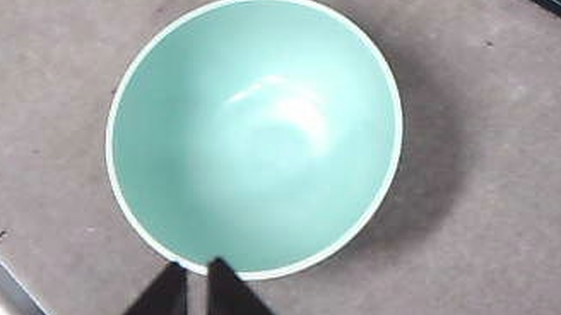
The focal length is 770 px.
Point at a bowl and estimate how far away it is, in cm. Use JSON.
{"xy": [252, 134], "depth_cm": 36.0}
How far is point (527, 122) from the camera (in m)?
0.331
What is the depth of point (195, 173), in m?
0.355
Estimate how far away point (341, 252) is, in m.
0.334
